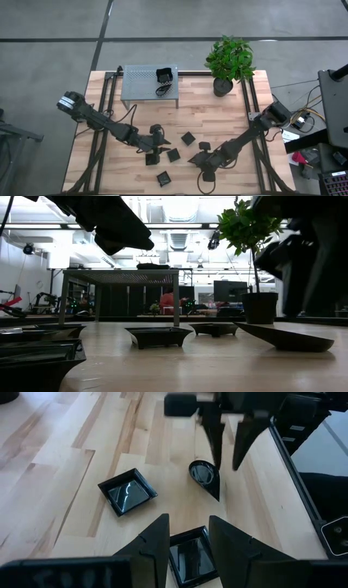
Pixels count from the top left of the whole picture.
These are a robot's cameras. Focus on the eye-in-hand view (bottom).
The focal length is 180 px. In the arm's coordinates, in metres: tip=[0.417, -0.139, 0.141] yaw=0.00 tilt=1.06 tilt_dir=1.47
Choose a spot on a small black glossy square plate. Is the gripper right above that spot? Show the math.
Small black glossy square plate: pixel (190, 557)
Where the gripper would land: (165, 578)
Error right in the picture ≈ 0.029 m
Error up in the picture ≈ 0.023 m
Picture right, in the arm's axes = (cos(yaw), sin(yaw)) = (cos(0.00), sin(0.00)) = (1.000, 0.000)
Picture up, in the arm's axes = (-sin(yaw), cos(yaw)) = (0.000, 1.000)
Move = error right × picture right + error up × picture up = 0.029 × (1.000, 0.000) + 0.023 × (0.000, 1.000) = (0.029, 0.023) m
Target = tip + move = (0.417, -0.139) + (0.029, 0.023) = (0.446, -0.116) m
Length of the move = √(0.029² + 0.023²) = 0.037 m
Lined up (within 0.02 m)? 0.037 ≥ 0.02, so no
